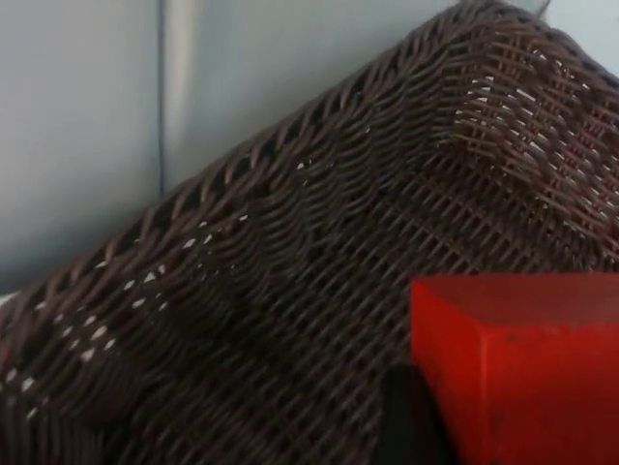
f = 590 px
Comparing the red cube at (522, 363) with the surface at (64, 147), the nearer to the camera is the red cube at (522, 363).
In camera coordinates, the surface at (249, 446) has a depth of 21.5 cm.
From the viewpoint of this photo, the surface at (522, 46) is 27.7 cm away.
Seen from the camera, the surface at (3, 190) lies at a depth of 23.0 cm.
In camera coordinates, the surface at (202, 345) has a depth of 22.8 cm.
